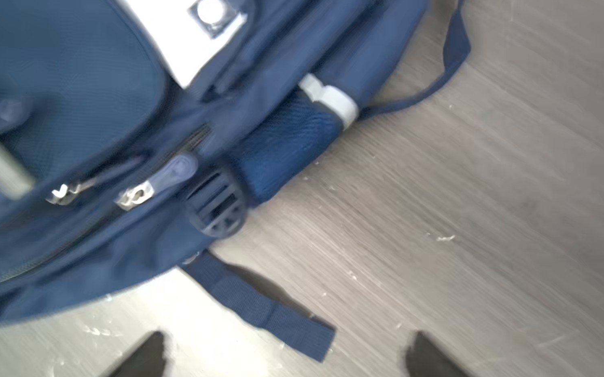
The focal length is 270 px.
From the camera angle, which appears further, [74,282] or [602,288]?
[602,288]

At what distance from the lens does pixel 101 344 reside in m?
0.22

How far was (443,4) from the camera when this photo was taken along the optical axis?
0.721 ft

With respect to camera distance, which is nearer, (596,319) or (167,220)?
(167,220)

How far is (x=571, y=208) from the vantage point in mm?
200

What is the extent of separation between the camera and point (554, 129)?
206 millimetres

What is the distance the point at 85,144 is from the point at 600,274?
33.3 centimetres

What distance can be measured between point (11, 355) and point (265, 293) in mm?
228

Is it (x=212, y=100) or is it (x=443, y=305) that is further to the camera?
(x=443, y=305)

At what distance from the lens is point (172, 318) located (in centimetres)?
21.2

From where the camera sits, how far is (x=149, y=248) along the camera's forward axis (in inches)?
5.99

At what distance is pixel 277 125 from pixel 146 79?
0.250ft

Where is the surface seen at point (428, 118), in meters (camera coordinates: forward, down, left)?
(0.212, -0.050, -0.096)

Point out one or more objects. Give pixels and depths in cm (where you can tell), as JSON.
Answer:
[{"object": "loose strap", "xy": [275, 312], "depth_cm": 20.5}, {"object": "zip pulls", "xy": [136, 193], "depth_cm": 14.2}, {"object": "mesh side pocket", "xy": [283, 149]}]

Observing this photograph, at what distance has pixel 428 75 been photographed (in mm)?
216

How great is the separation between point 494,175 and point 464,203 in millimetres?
29

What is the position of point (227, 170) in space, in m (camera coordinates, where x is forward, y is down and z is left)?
(0.153, -0.009, 0.043)

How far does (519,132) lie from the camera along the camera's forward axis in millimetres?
207
